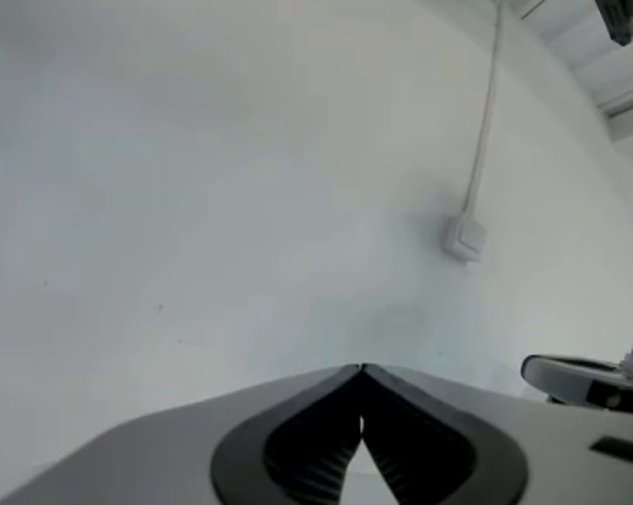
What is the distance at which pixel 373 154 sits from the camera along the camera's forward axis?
1.783 ft

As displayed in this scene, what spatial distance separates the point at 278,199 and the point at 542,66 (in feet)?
4.375

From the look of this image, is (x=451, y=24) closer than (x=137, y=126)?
No

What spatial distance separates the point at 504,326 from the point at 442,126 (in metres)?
0.563

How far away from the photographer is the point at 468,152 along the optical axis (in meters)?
0.594

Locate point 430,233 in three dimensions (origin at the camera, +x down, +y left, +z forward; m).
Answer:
(-0.042, -0.255, 0.548)

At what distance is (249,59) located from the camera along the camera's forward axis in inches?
20.44

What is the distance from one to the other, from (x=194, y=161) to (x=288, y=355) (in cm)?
41.3

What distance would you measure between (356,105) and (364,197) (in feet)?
0.746

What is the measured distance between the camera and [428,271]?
0.539m

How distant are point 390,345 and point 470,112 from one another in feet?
2.220

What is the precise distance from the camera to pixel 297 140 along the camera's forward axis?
0.518 meters

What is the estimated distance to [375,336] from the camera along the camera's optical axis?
505mm

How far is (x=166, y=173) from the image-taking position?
471mm

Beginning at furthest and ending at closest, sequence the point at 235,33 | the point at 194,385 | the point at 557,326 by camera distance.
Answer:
the point at 557,326 → the point at 235,33 → the point at 194,385

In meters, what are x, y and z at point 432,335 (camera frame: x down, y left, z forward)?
(0.187, -0.251, 0.527)

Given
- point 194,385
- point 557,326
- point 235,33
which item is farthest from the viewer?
point 557,326

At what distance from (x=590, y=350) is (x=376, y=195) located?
1050 millimetres

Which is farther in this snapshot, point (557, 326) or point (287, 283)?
point (557, 326)

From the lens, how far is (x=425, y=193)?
55.6 cm

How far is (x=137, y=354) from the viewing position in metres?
0.430

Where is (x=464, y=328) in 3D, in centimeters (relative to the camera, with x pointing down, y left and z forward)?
(18.6, -34.6, 54.4)
